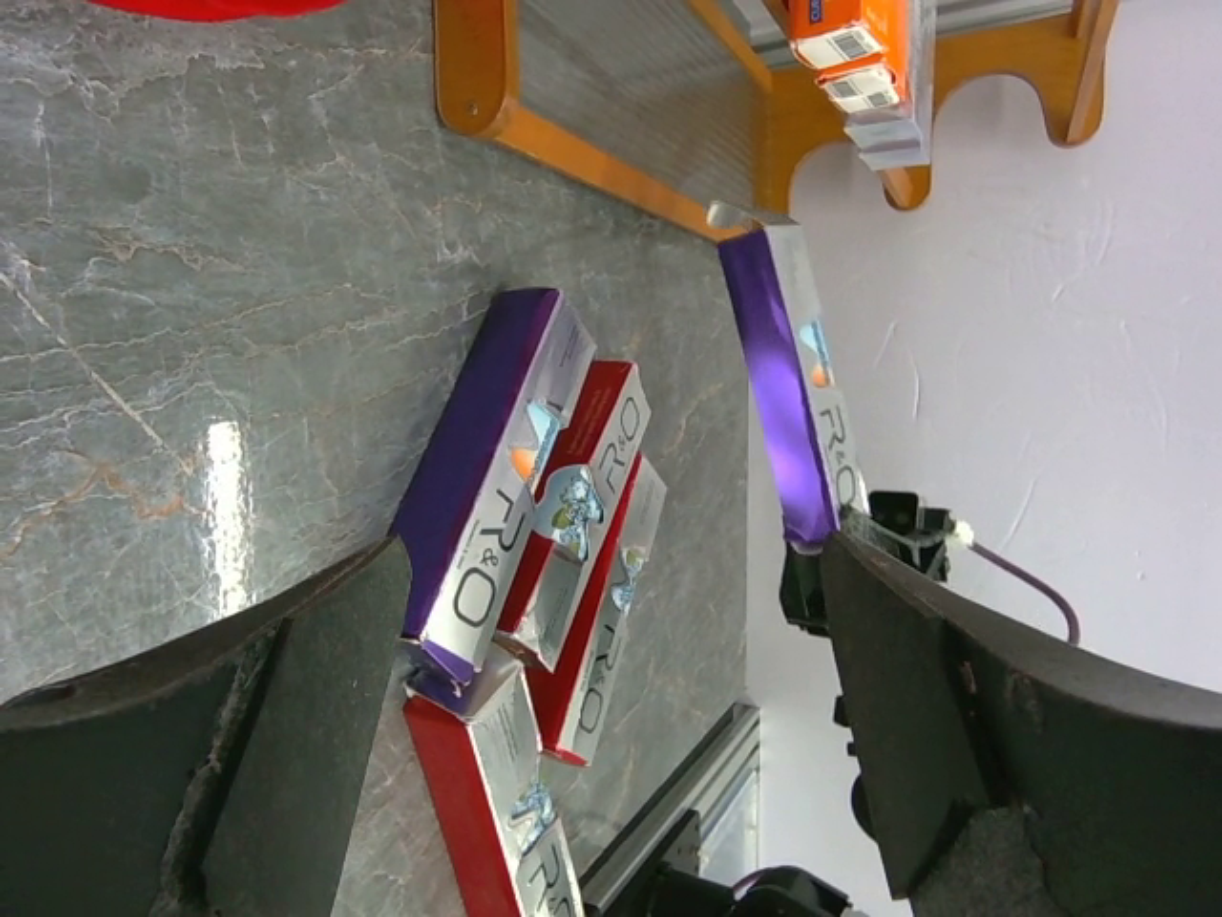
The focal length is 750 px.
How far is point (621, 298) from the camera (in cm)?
52.9
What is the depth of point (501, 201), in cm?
40.1
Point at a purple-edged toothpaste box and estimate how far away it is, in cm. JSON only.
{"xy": [766, 262], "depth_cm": 42.4}
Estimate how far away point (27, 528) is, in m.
0.213
